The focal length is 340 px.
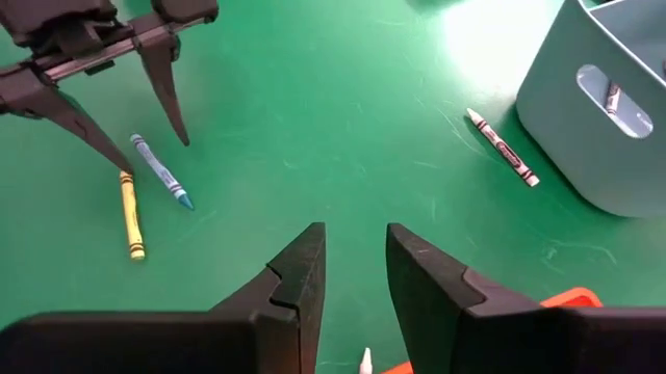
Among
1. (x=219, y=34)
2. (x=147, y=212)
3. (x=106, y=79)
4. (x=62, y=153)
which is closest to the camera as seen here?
(x=147, y=212)

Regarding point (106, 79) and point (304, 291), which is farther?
point (106, 79)

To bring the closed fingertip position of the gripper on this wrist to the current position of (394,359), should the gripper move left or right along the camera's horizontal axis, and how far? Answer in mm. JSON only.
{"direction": "right", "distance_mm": 33}

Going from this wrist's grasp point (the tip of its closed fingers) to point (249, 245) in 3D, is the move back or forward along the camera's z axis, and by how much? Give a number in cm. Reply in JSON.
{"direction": "forward", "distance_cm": 15.1}

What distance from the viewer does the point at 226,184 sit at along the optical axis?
0.283m

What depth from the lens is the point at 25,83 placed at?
0.203 metres

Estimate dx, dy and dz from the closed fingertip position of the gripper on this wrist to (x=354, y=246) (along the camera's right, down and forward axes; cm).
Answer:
(0.8, 3.0, 15.4)

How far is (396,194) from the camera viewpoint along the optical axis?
284 mm

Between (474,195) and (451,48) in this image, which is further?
(451,48)

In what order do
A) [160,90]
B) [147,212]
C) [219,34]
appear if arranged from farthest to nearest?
[219,34], [147,212], [160,90]

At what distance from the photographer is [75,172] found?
11.10 inches

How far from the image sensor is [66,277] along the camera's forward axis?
0.244 m

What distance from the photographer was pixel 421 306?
0.256ft

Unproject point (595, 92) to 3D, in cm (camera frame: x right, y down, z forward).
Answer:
(26.8, -9.3, 33.9)

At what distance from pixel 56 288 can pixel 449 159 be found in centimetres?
32.4

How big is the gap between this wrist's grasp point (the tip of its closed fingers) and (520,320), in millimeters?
65

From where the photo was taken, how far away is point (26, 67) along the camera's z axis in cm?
20.5

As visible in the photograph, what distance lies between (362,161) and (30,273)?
10.51 inches

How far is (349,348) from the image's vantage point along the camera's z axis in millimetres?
230

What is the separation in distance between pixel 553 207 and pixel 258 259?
24.7 centimetres

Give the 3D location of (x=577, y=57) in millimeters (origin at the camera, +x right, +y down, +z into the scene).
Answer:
(173, -89, 235)

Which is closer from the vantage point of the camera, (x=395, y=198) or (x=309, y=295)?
(x=309, y=295)

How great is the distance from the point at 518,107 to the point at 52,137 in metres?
0.424

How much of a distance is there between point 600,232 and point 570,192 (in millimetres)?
38

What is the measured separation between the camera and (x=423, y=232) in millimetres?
270

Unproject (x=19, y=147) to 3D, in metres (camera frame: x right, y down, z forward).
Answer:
(-0.271, -0.033, 0.291)

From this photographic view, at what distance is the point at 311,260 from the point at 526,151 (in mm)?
299
